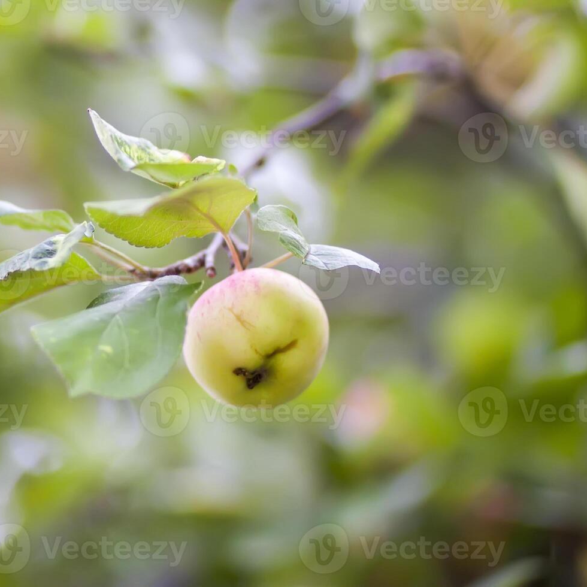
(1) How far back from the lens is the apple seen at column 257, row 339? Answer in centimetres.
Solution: Roughly 31.3 centimetres from the viewpoint.
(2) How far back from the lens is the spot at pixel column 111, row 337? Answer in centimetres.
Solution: Roughly 29.9 centimetres from the viewpoint.
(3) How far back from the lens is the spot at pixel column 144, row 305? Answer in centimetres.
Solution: Roughly 30.9 centimetres from the viewpoint.
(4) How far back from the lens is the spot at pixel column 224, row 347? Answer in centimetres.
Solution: Roughly 31.7 centimetres from the viewpoint.
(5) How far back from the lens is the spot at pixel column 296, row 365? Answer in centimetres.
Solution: Roughly 32.4 centimetres from the viewpoint.
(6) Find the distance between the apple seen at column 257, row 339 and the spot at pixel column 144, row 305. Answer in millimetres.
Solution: About 36 millimetres.
